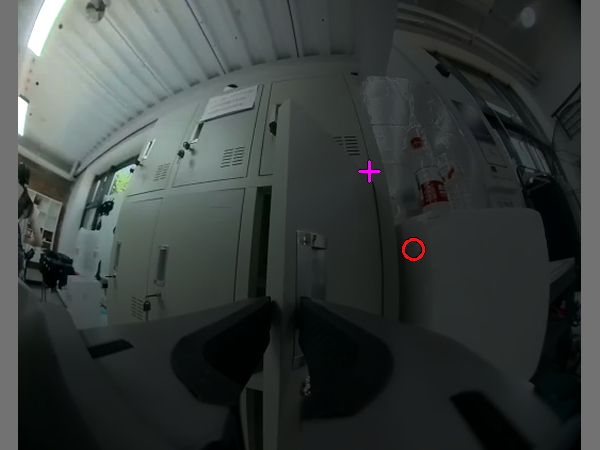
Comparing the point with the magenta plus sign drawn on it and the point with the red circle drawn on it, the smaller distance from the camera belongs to the point with the red circle drawn on it.
